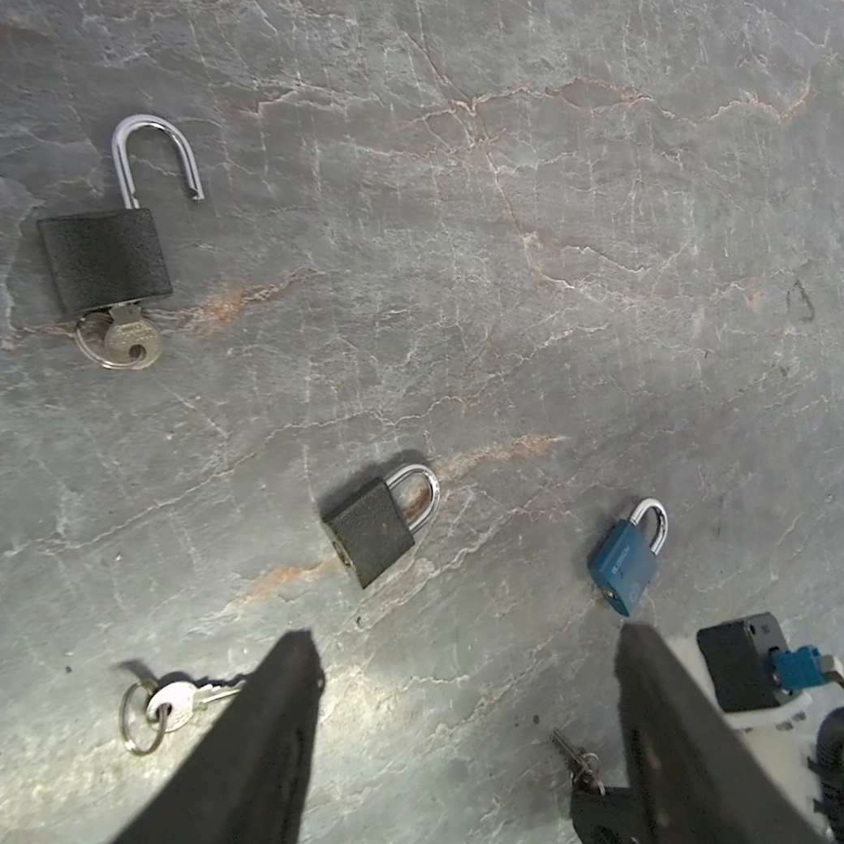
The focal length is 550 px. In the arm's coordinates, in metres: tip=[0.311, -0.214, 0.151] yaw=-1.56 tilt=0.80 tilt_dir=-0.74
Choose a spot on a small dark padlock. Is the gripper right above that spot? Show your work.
Small dark padlock: pixel (369, 530)
Where the gripper would land: (240, 526)
Offset right in the picture ≈ 0.047 m
Offset up in the picture ≈ -0.005 m
Picture right, in the arm's axes = (cos(yaw), sin(yaw)) = (cos(-1.56), sin(-1.56)) = (0.011, -1.000)
Picture up, in the arm's axes = (-sin(yaw), cos(yaw)) = (1.000, 0.011)
Move = offset right * picture right + offset up * picture up = 0.047 * (0.011, -1.000) + (-0.005) * (1.000, 0.011) = (-0.004, -0.047) m
Target = tip + move = (0.311, -0.214) + (-0.004, -0.047) = (0.307, -0.261) m
Length of the move = sqrt((-0.004)^2 + (-0.047)^2) = 0.047 m
Lined up (within 0.02 m)? 0.047 >= 0.02, so no
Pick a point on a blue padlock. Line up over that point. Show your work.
Blue padlock: pixel (623, 567)
Where the gripper would land: (240, 526)
Offset right in the picture ≈ 0.200 m
Offset up in the picture ≈ -0.041 m
Picture right, in the arm's axes = (cos(yaw), sin(yaw)) = (cos(-1.56), sin(-1.56)) = (0.011, -1.000)
Picture up, in the arm's axes = (-sin(yaw), cos(yaw)) = (1.000, 0.011)
Move = offset right * picture right + offset up * picture up = 0.200 * (0.011, -1.000) + (-0.041) * (1.000, 0.011) = (-0.039, -0.200) m
Target = tip + move = (0.311, -0.214) + (-0.039, -0.200) = (0.272, -0.414) m
Length of the move = sqrt((-0.039)^2 + (-0.200)^2) = 0.204 m
Already lined up (within 0.02 m)? 0.204 >= 0.02, so no
